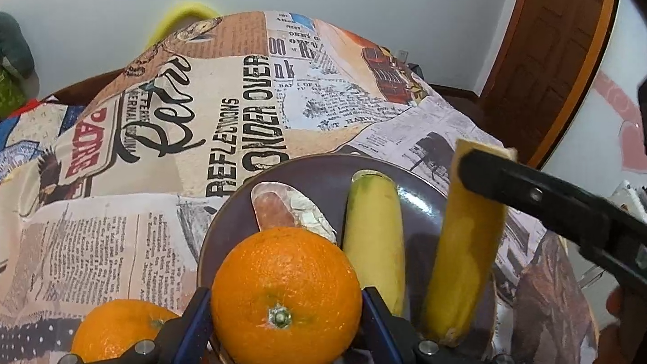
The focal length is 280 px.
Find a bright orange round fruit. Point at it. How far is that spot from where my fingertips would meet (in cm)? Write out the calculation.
Where the fingertips would meet: at (288, 294), depth ≈ 13.1 cm
Bright orange round fruit: at (286, 292), depth ≈ 9.3 cm
Ahead = object depth − fingertip depth = 9.3 − 13.1 = -3.8 cm
Right of the fingertips ≈ -0.1 cm
Down from the fingertips ≈ -1.1 cm
Straight-line distance = √(ahead² + right² + down²) = √((-3.8)² + (-0.1)² + (-1.1)²) = 4.0 cm
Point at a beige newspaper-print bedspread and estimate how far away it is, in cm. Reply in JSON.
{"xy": [236, 95], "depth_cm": 35.2}
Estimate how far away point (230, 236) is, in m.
0.17
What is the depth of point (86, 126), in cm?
24.6
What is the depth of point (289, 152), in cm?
24.6
